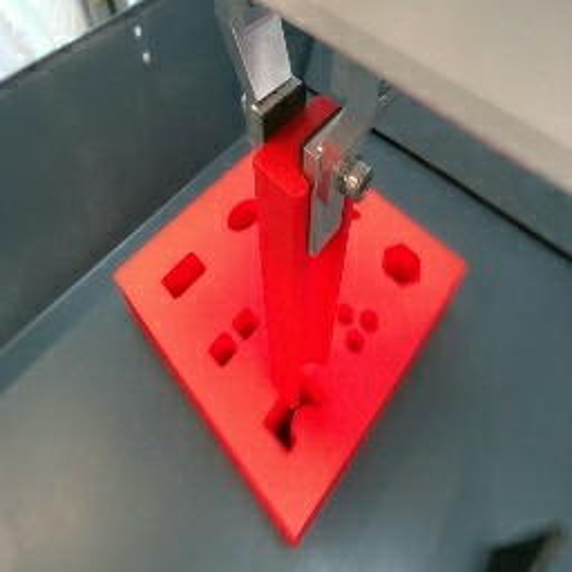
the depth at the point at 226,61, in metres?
0.424

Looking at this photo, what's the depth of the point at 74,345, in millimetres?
342

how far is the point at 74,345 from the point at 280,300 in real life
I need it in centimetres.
27.0

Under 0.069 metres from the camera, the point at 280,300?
no

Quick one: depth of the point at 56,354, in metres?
0.337

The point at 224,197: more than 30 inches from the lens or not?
no

